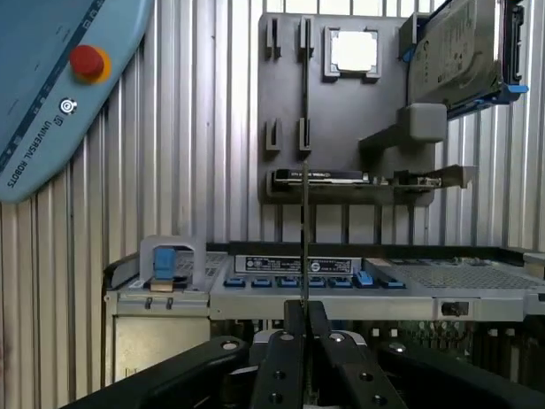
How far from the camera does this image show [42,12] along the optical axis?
0.359 meters

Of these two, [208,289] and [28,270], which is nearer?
[208,289]

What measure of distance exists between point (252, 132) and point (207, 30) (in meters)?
0.128

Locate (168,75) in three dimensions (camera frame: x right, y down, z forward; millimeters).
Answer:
(-119, -147, 400)

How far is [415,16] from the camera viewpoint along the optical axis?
0.363 m

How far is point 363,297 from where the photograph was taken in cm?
24.2

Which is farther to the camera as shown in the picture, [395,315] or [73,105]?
[73,105]

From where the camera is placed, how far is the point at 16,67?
14.27 inches

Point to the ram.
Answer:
(304, 242)

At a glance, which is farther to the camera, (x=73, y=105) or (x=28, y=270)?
(x=28, y=270)

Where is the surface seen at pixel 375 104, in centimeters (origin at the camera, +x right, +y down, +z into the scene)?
(11.9, -11.5, 40.2)

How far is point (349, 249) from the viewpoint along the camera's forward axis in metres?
0.396

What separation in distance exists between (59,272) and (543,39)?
638mm

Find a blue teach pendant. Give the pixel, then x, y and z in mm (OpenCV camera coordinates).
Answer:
(55, 73), at (-225, -135, 360)

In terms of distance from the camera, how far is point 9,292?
1.300 feet

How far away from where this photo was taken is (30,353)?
398mm

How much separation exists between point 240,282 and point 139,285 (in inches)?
2.88

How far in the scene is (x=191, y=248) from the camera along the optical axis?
269mm

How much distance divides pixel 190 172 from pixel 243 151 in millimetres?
66
